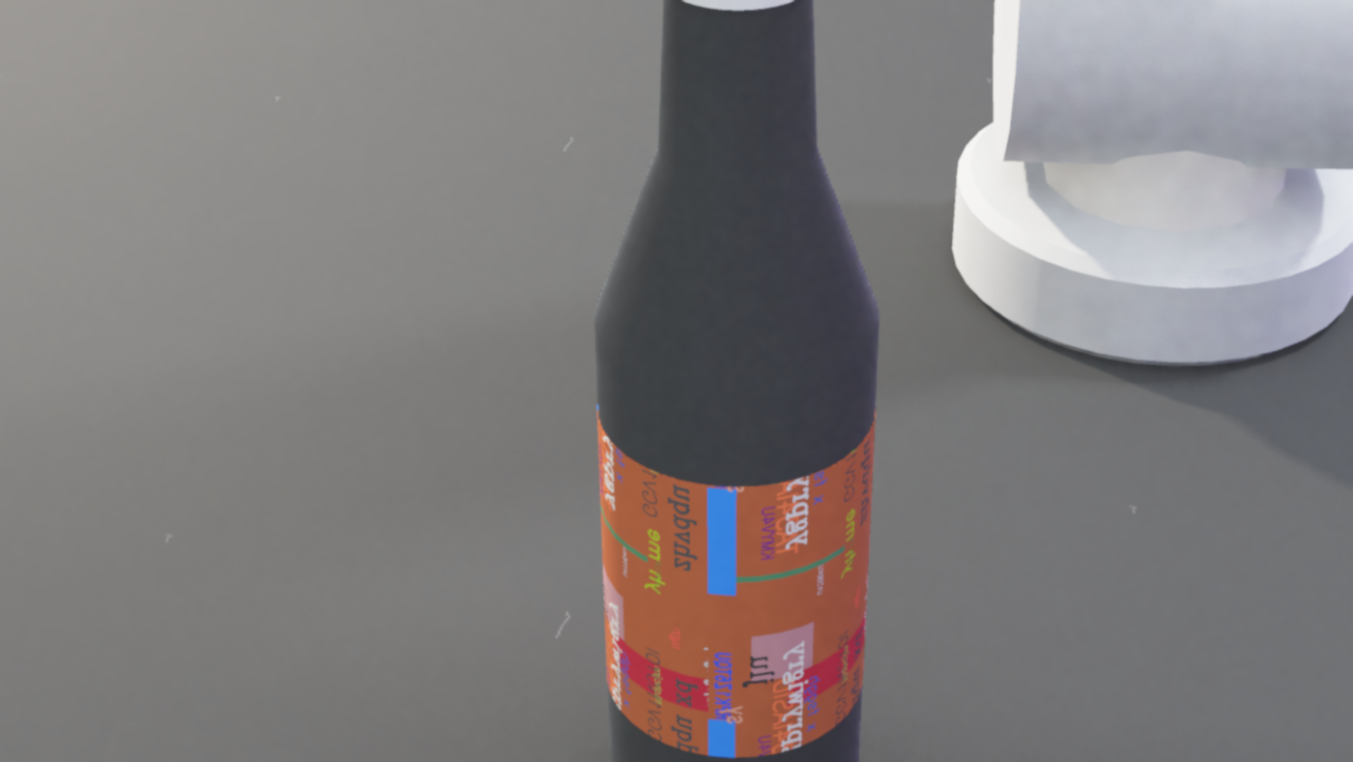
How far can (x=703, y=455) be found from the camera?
45.8 cm

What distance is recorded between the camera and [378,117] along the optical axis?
0.851 metres

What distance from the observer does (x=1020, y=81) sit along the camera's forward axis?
0.667m

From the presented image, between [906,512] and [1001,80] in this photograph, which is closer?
[906,512]

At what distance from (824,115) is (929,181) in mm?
62

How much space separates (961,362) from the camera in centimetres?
70.7

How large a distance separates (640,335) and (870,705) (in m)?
0.163

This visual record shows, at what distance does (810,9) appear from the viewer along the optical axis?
42.9 centimetres

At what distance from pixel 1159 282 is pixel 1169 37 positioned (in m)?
0.076

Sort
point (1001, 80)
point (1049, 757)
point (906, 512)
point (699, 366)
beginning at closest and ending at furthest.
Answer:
point (699, 366) < point (1049, 757) < point (906, 512) < point (1001, 80)

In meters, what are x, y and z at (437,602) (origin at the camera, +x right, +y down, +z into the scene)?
(-0.065, 0.060, 0.612)

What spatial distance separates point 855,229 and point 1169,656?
234 millimetres

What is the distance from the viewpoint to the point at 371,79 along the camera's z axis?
878 mm

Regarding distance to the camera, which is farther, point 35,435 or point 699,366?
point 35,435

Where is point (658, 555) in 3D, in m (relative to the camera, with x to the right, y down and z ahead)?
(-0.004, 0.037, 0.477)

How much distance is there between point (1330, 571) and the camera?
61.9cm

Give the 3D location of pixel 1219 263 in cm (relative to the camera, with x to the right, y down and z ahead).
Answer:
(16.6, -3.6, 68.8)

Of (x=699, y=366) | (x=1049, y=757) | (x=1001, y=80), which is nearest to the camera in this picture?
(x=699, y=366)

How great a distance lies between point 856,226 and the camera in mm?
779

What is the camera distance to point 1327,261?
2.287 ft

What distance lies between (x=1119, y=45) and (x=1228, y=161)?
0.197ft

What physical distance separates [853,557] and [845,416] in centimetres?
4.1
